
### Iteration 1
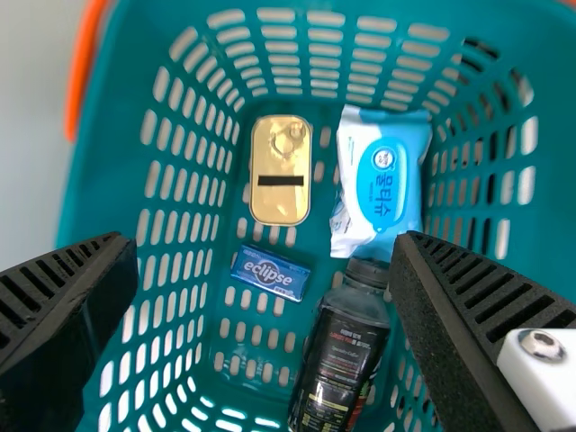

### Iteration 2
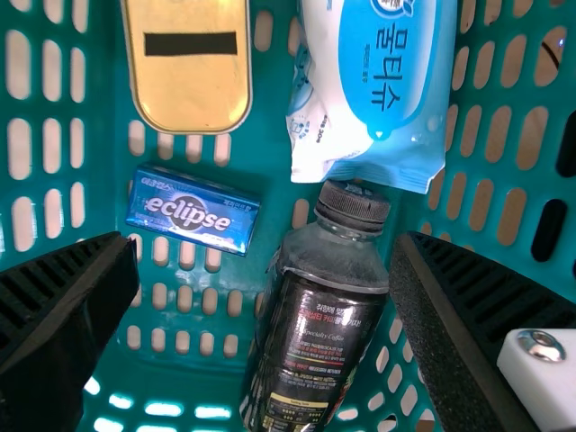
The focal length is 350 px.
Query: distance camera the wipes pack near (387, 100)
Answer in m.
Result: 0.169
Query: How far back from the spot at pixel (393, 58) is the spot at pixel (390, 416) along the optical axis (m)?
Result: 0.070
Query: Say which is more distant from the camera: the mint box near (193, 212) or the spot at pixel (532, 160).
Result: mint box near (193, 212)
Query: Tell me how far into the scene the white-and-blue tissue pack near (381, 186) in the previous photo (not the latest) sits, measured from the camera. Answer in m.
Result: 0.307
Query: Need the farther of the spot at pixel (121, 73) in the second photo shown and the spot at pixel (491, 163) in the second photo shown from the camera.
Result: spot at pixel (121, 73) in the second photo shown
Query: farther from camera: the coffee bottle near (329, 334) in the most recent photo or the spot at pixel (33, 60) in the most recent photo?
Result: coffee bottle near (329, 334) in the most recent photo
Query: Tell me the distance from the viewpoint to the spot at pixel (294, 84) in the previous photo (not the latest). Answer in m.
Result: 0.329
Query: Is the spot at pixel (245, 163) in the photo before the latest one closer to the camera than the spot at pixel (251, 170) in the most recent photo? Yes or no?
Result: No
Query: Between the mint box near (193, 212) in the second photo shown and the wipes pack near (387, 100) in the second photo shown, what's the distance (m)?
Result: 0.125
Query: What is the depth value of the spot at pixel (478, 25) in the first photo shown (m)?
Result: 0.206
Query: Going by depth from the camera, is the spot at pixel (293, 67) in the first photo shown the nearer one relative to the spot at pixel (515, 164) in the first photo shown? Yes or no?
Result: No
